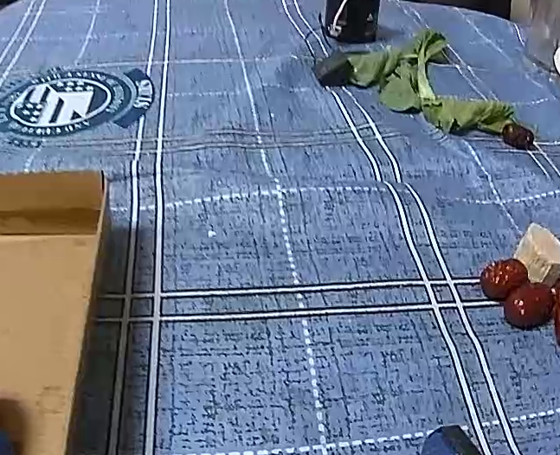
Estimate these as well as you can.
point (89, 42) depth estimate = 50.1 cm.
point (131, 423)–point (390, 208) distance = 19.0 cm.
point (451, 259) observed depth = 29.1 cm.
